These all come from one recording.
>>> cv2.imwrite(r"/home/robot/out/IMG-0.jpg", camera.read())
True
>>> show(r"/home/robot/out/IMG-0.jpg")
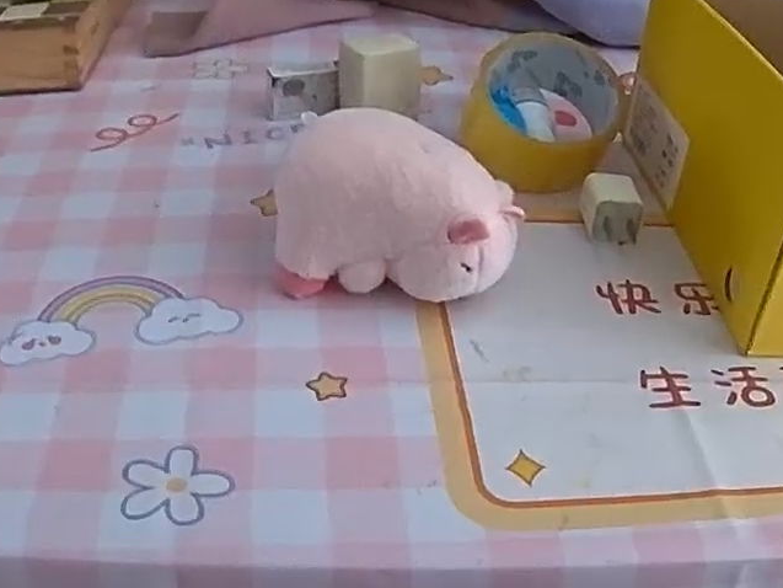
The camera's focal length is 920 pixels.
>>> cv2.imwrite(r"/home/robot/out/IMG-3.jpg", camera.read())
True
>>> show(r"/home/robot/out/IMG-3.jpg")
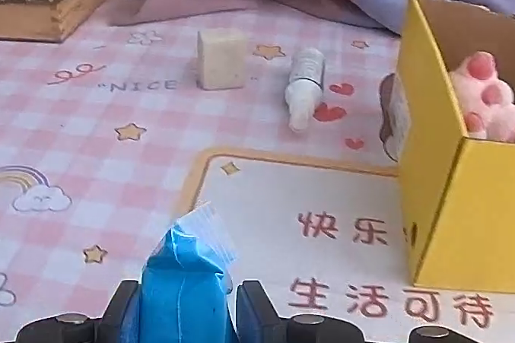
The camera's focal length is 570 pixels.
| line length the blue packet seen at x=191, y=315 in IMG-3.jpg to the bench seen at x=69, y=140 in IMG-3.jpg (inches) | 14 |
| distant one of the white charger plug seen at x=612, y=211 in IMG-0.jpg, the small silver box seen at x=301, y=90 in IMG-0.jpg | small silver box |
